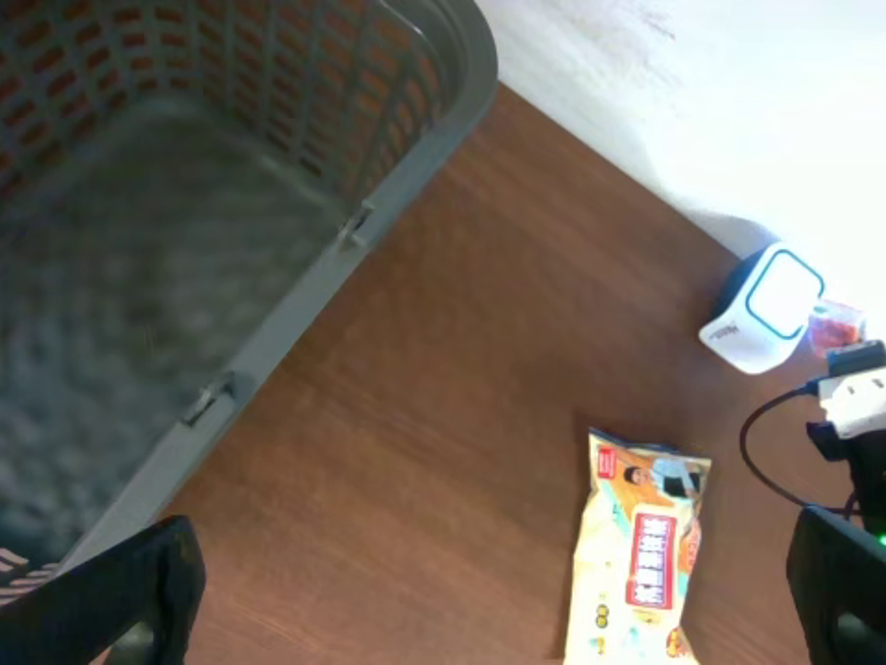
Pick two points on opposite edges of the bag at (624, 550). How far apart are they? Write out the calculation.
True size ≈ 11.7 cm
Endpoints: (576, 547), (696, 555)
Apparent size = √((696 - 576)² + (555 - 547)²) = 120 px
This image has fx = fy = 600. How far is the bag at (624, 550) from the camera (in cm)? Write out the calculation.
Distance from the camera = focal length × true size / apparent size = 600 × 11.7 / 120 = 58.5 cm
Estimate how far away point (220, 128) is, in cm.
54.0
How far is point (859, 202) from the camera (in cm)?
61.4
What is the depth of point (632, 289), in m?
0.681
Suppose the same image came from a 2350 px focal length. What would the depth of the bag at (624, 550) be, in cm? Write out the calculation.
Distance from the camera = focal length × true size / apparent size = 2350 × 11.7 / 120 = 229.1 cm
